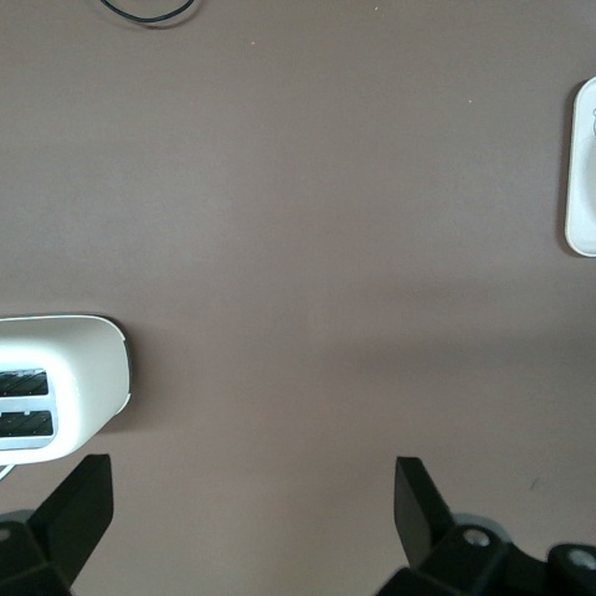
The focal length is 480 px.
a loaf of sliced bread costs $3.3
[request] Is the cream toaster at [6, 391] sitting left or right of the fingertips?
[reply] Left.
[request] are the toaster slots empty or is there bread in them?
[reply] they look empty
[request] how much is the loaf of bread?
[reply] the loaf costs $3.3.
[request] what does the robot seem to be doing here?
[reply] hovering over a table, not holding anything
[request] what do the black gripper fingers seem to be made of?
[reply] they look like black plastic or metal with metal screws.
